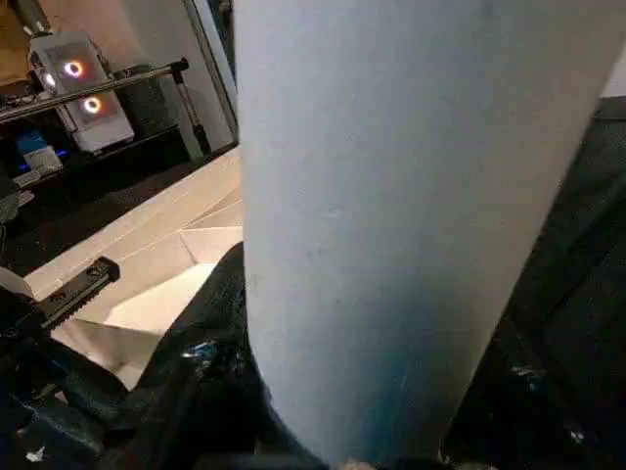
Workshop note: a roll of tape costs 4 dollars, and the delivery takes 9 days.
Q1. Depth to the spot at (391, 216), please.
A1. 0.048 m.

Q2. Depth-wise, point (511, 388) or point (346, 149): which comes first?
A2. Point (346, 149).

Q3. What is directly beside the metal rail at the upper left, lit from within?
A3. A pale case with glowing lights

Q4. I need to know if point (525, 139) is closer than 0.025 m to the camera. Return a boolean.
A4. False

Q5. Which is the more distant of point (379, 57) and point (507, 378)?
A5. Point (507, 378).

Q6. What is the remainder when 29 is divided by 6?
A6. The remainder is 5.

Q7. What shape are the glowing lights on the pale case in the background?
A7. The glowing lights are ring-shaped.

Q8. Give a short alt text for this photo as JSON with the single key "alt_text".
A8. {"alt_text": "Close-up of a large pale object with a rounded end, with black surfaces and a glowing case in the background"}

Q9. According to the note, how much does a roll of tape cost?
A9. A roll of tape costs 4 dollars.

